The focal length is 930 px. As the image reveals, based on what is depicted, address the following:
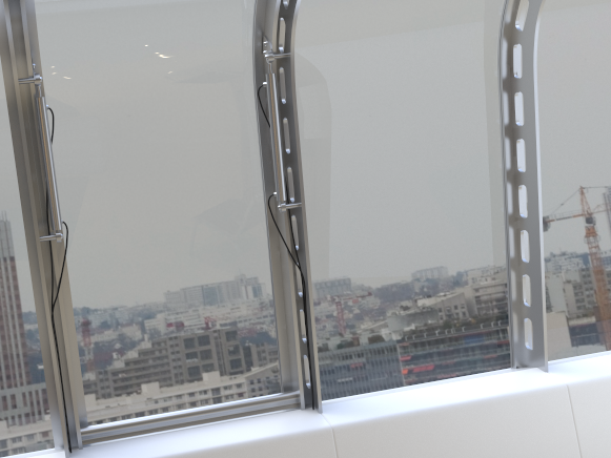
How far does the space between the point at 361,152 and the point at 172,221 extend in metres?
1.26

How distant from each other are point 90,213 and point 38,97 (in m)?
0.80

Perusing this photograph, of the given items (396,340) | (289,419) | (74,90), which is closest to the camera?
(74,90)

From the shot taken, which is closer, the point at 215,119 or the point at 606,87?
the point at 215,119

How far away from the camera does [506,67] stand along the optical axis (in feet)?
19.9

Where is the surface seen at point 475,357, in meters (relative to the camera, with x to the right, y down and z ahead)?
(1.13, 0.86, 6.35)

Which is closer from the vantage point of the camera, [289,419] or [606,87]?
[289,419]

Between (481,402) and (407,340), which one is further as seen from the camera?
(407,340)

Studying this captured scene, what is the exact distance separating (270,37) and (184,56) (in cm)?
52

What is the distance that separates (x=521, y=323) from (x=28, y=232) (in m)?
3.28

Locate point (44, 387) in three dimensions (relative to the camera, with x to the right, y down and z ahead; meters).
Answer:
(-1.57, 0.96, 5.51)

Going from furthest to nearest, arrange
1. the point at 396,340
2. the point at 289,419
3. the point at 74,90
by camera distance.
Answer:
the point at 396,340 → the point at 289,419 → the point at 74,90

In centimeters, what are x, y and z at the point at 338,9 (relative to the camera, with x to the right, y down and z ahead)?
(19, -130, 557)

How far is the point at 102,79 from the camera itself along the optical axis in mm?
5327

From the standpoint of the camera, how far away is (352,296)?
6020 mm

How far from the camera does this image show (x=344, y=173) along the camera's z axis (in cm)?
588

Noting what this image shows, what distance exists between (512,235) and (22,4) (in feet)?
11.3

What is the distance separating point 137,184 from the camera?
5501mm

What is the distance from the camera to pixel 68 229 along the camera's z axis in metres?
5.42

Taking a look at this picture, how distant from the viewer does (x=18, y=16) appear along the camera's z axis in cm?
490

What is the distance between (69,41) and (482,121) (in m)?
2.65

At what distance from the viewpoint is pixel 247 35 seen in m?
5.48

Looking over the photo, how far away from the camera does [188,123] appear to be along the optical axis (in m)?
5.54
